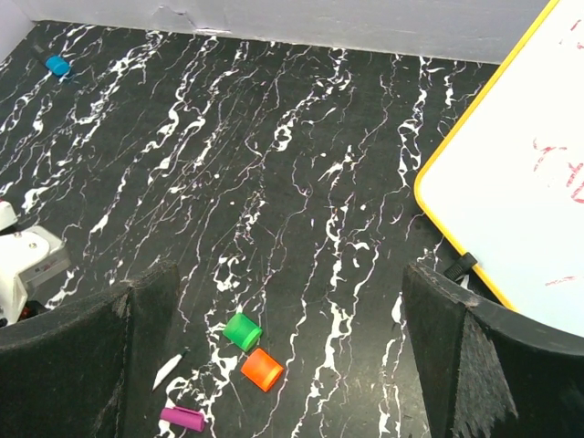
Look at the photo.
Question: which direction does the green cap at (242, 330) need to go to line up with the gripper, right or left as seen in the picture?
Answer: right

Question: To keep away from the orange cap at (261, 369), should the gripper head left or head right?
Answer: right

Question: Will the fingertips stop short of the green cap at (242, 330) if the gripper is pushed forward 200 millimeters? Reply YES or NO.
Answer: NO

